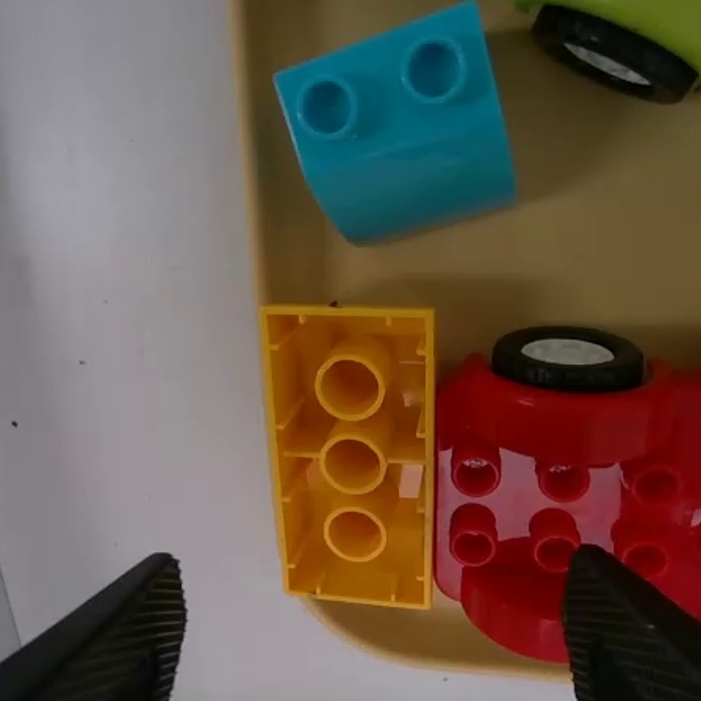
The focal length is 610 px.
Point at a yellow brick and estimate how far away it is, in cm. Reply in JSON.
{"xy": [355, 506], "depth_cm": 12.3}
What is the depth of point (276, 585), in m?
0.168
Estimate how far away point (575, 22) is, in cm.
9.2
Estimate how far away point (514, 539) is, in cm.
12.3
